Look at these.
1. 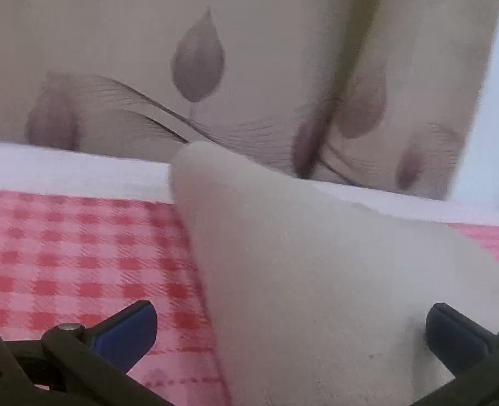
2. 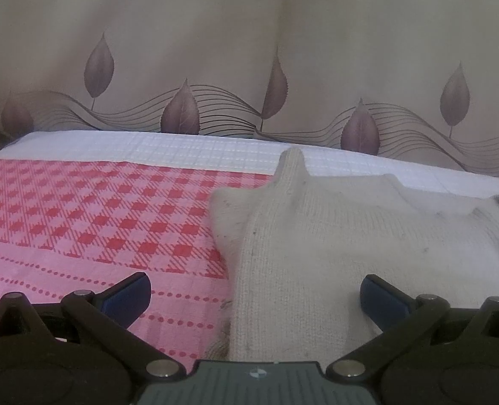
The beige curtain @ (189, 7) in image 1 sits 0.37m from the camera.
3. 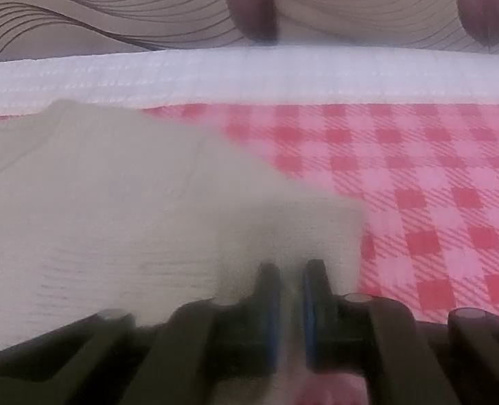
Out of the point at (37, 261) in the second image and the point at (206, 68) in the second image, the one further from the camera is the point at (206, 68) in the second image.
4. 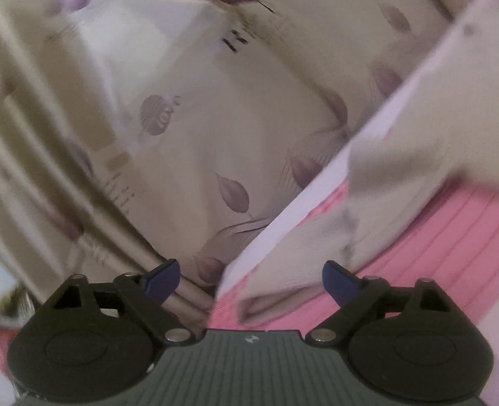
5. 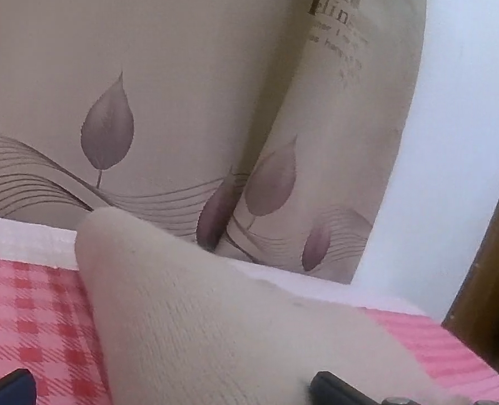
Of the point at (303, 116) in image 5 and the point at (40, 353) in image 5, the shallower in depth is the point at (40, 353) in image 5.
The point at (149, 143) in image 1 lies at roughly 0.42m from the camera.
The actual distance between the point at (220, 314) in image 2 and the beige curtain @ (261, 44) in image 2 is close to 0.33m.
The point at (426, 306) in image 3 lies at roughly 0.17m from the camera.
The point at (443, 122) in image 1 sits 0.52m from the camera.
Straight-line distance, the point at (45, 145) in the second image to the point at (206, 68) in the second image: 0.26m.
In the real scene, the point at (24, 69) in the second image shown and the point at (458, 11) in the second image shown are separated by 0.64m, point to point.
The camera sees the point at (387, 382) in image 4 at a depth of 0.03m.
